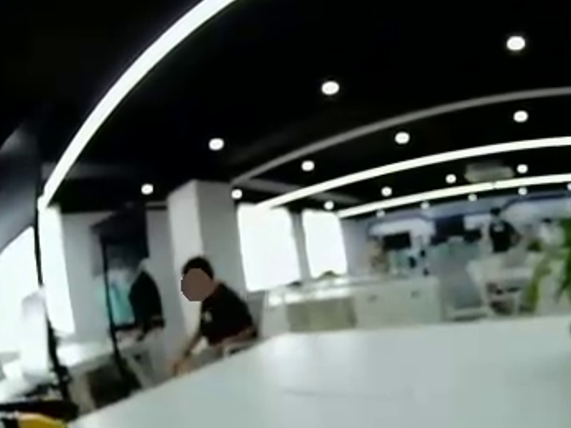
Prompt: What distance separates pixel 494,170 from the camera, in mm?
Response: 4307 mm.

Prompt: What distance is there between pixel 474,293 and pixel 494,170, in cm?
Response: 312 cm.

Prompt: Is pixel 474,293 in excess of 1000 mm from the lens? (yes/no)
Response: Yes.

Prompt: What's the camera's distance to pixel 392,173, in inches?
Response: 191 in.

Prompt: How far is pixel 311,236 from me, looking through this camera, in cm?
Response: 509 cm.

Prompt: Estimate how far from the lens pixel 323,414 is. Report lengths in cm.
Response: 52 cm.

